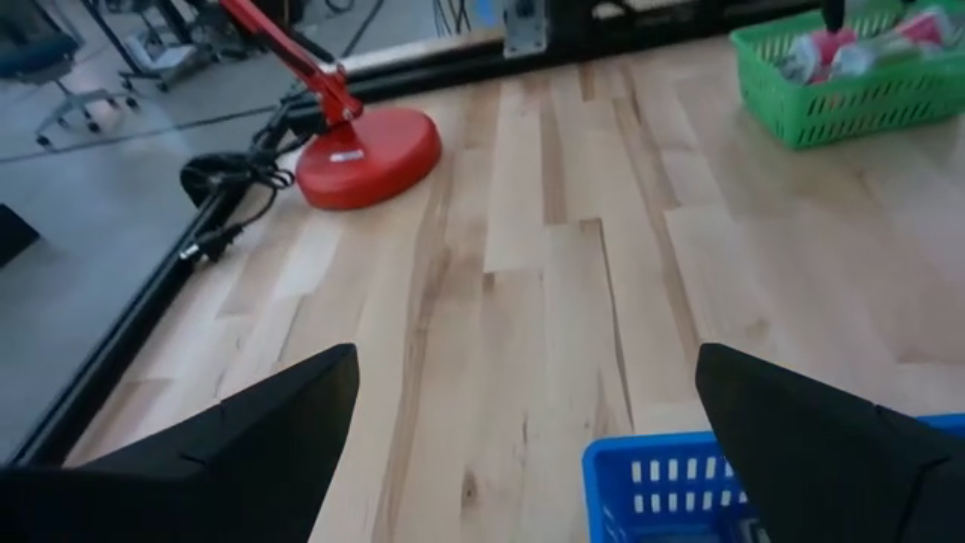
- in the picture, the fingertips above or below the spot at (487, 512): above
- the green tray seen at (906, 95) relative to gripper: 0.28 meters right, 0.06 meters up, 0.26 meters forward
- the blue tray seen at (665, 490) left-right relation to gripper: right
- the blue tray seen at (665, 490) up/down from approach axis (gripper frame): 0.10 meters down
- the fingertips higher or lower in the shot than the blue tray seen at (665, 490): higher
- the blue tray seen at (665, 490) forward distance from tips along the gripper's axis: 0.06 meters
